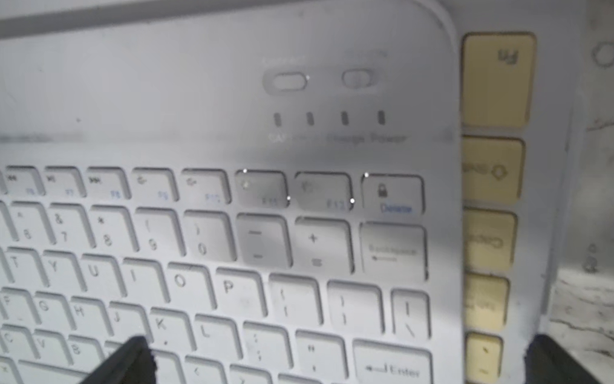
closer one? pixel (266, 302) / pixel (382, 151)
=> pixel (382, 151)
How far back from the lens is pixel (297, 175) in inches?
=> 3.9 inches
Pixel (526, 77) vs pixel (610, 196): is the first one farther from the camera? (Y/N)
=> N
